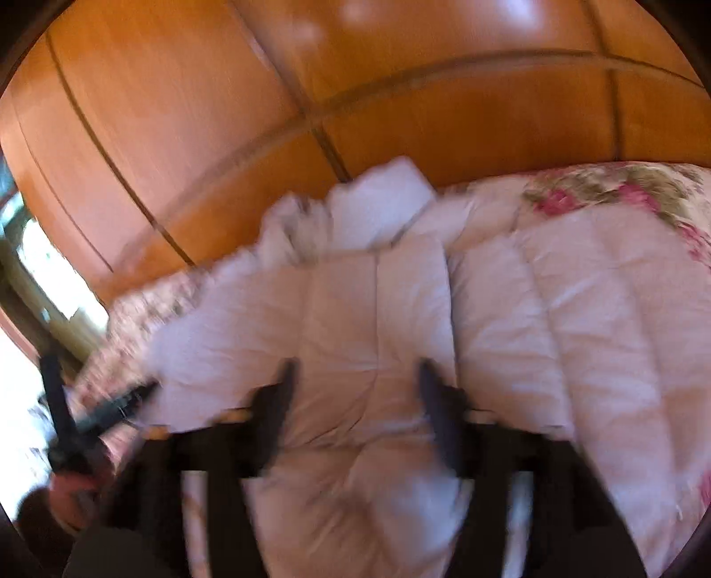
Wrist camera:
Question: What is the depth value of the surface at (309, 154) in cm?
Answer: 31

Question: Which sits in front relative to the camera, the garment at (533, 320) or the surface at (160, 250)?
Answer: garment at (533, 320)

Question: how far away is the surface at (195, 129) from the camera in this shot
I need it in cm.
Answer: 28

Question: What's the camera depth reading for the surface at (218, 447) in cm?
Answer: 7

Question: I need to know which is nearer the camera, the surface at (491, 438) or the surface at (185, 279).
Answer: surface at (491, 438)

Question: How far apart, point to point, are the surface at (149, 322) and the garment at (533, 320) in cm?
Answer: 65

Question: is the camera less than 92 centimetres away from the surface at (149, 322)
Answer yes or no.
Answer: Yes.

